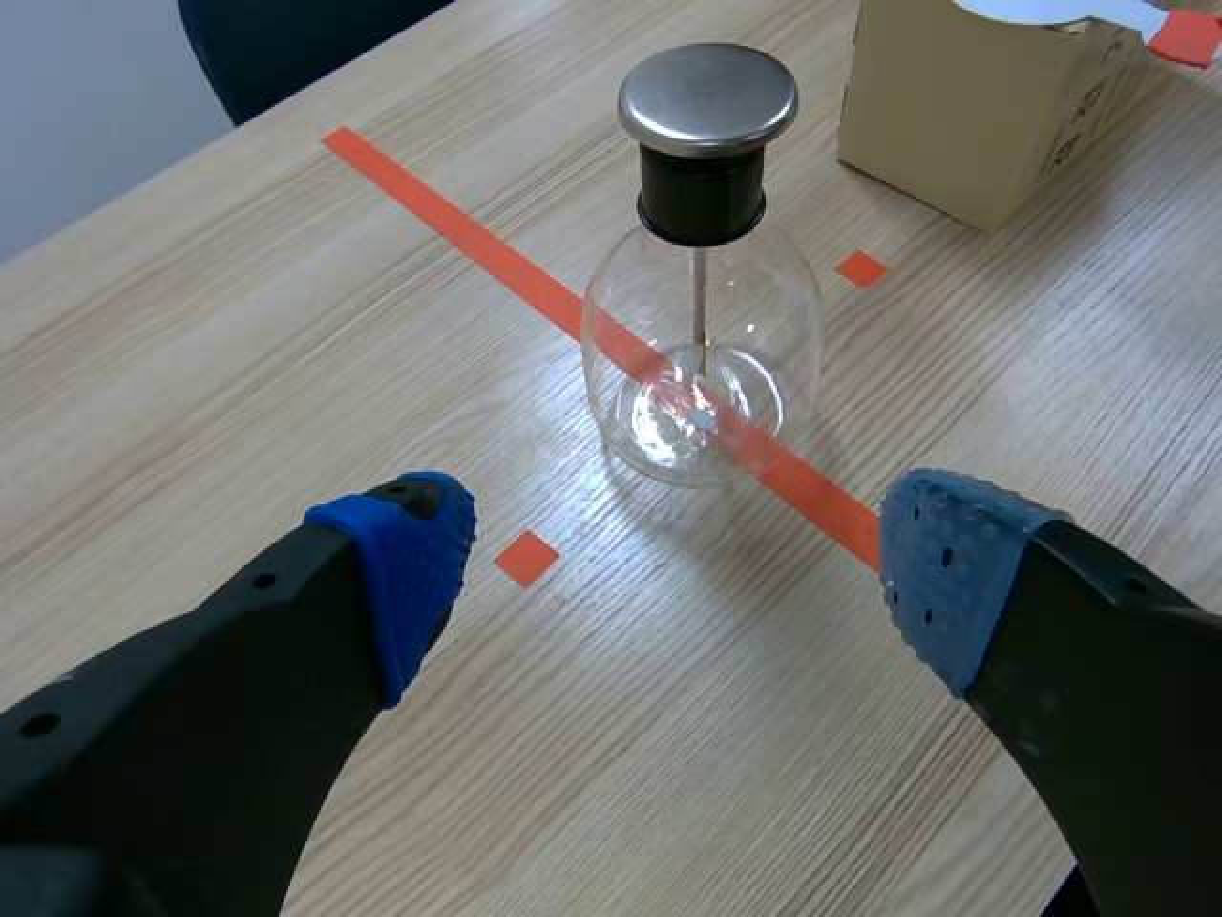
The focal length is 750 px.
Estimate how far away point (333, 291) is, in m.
0.403
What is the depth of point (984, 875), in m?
0.234
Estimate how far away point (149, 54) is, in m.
0.912
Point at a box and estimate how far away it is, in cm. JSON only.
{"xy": [969, 109], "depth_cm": 33.6}
